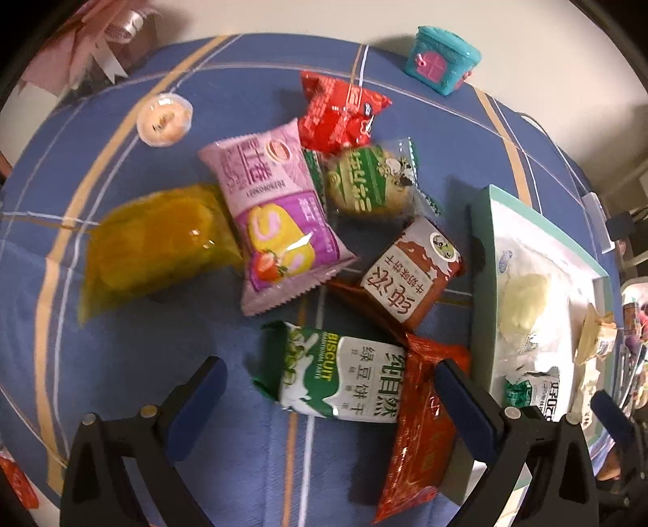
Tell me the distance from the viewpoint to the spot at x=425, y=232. 13.4cm
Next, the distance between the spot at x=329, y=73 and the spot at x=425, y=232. 21.5cm
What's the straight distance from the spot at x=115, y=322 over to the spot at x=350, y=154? 18.3cm
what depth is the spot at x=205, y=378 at 8.4cm
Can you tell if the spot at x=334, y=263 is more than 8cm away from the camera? yes
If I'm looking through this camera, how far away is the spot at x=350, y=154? 14.0cm
